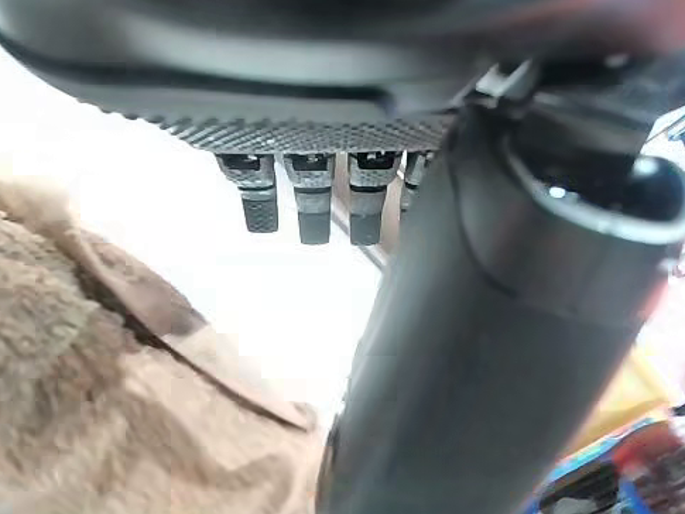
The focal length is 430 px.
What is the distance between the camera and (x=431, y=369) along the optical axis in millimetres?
64

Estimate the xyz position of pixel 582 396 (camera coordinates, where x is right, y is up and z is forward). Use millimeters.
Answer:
(34, -20, 62)

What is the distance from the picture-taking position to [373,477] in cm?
7.6

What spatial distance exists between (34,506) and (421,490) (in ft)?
0.298

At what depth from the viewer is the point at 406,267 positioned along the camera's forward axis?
67 mm

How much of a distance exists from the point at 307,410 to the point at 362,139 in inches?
3.81

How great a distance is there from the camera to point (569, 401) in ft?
0.205

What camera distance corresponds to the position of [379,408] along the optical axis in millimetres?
72

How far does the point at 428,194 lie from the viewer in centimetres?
6.3

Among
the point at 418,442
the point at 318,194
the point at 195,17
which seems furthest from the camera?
the point at 318,194

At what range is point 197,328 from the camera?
0.111m

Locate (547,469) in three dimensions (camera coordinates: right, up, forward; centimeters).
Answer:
(3.3, -3.4, 7.0)

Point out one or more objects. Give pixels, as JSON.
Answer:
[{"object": "cloth", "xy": [24, 369]}]

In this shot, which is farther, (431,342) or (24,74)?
(24,74)

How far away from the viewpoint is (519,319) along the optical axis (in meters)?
0.057

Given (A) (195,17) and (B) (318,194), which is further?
(B) (318,194)

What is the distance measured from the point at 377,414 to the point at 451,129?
0.155 feet

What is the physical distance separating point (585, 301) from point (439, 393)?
0.024 m
